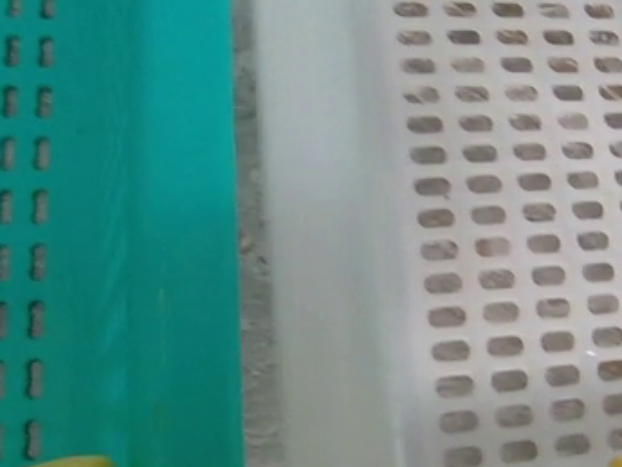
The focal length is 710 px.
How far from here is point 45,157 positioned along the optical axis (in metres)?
0.19

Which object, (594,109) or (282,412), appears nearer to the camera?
(282,412)

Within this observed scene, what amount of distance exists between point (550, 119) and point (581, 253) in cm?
4.2

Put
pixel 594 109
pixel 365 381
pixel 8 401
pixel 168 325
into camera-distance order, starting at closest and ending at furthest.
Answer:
1. pixel 168 325
2. pixel 8 401
3. pixel 365 381
4. pixel 594 109

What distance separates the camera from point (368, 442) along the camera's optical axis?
191 mm

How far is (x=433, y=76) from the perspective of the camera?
0.21 metres

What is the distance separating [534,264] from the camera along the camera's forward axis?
201 millimetres

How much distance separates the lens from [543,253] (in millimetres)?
202

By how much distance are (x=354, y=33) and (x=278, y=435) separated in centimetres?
11.9

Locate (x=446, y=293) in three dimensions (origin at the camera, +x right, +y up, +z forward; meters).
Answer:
(0.038, -0.017, 0.196)

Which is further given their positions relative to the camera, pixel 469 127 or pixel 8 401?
pixel 469 127

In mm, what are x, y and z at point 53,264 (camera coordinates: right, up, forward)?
(-65, -8, 182)

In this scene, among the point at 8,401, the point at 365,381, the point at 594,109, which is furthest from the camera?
the point at 594,109

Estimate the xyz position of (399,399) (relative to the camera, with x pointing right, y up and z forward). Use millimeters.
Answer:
(24, -45, 192)

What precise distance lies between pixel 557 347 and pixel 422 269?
44mm

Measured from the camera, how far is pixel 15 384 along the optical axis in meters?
0.17

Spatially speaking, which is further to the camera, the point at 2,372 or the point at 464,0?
the point at 464,0

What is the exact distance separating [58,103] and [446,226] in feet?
0.36

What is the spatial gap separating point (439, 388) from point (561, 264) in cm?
5.2

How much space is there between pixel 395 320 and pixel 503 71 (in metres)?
0.09

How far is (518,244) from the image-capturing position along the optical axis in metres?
0.20

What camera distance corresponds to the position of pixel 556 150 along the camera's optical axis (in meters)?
0.21

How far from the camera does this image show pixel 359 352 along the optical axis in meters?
0.20
